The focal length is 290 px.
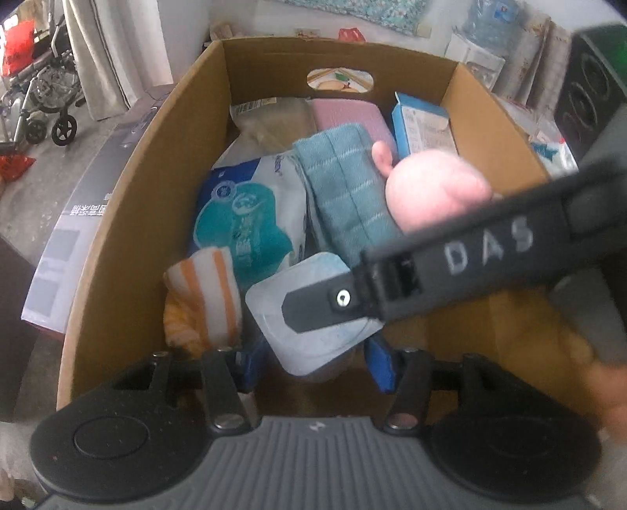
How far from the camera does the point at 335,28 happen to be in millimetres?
1226

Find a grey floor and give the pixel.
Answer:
(35, 196)

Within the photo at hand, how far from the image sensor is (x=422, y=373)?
0.275 ft

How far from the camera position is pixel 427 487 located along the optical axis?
0.130ft

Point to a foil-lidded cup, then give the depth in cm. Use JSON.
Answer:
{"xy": [300, 353], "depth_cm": 14.8}

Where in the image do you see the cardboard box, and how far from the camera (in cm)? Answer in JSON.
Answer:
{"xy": [129, 220], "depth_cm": 12.8}

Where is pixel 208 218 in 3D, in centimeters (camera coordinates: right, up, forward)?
(-7.8, 3.6, 20.2)

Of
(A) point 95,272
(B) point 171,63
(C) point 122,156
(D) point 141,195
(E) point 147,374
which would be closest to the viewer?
(E) point 147,374

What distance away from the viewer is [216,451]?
49 mm

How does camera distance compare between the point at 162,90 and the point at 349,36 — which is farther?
the point at 349,36

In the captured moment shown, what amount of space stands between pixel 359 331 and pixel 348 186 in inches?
4.58

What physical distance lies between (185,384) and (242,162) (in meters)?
0.215

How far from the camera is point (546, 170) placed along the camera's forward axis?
0.526 feet

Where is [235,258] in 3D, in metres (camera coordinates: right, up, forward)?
(-0.052, 0.006, 0.183)

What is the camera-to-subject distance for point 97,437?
4.3 cm

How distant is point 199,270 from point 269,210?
0.075 metres

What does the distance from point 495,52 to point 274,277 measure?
5.704 ft

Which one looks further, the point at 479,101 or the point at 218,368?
the point at 479,101

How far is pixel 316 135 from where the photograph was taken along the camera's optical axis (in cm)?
21.9

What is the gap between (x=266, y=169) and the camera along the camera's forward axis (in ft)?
0.717

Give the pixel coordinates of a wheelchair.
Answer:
(43, 98)
